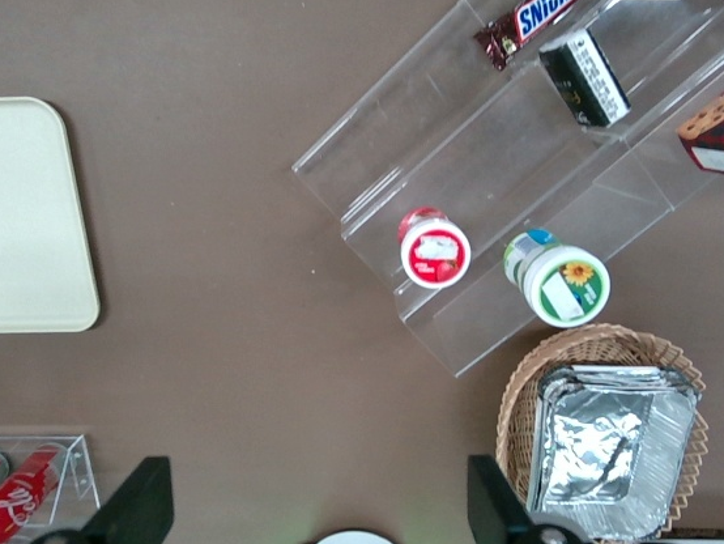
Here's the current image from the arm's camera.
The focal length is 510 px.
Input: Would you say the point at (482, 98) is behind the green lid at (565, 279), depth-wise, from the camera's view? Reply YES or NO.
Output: YES
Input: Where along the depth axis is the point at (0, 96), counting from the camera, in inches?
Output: The camera is 20.8 inches from the point at (0, 96).
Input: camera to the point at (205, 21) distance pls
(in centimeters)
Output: The depth is 50.9 centimeters.
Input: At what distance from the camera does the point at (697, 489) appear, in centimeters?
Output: 66.5 centimeters.
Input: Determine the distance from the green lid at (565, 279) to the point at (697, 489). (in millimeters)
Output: Somewhere around 531 millimeters.
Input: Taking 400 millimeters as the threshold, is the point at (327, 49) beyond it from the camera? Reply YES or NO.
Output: YES
